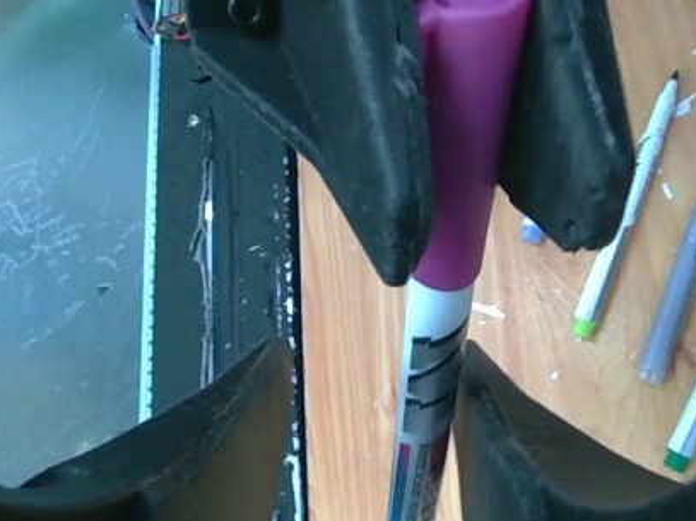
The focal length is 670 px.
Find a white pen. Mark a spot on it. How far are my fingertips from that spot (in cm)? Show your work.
Where the fingertips would meet: pixel (369, 356), depth ≈ 14.9 cm
White pen: pixel (602, 272), depth ≈ 30.7 cm
Ahead = object depth - fingertip depth = 30.7 - 14.9 = 15.8 cm
Right of the fingertips ≈ 10.1 cm
Down from the fingertips ≈ -1.8 cm
Total distance = √(ahead² + right² + down²) = √(15.8² + 10.1² + (-1.8)²) = 18.8 cm
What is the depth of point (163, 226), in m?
0.473
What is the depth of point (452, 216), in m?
0.090
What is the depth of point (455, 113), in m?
0.079
